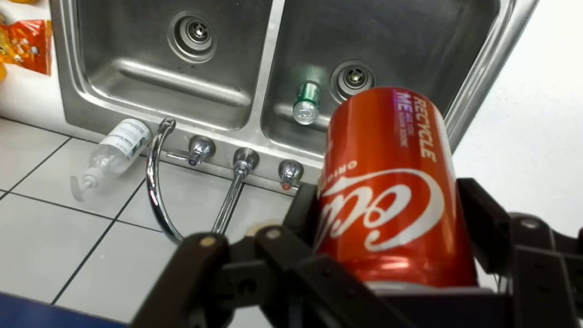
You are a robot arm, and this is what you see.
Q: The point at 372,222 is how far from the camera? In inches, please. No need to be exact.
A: About 5 inches.
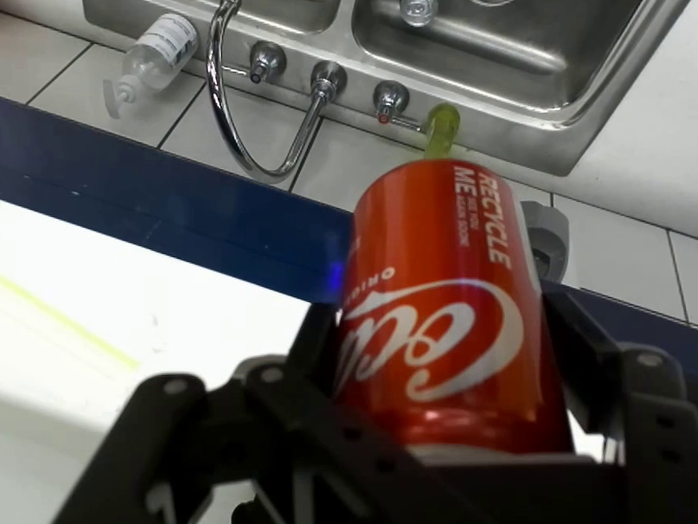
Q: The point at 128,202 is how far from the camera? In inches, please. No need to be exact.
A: About 12 inches.
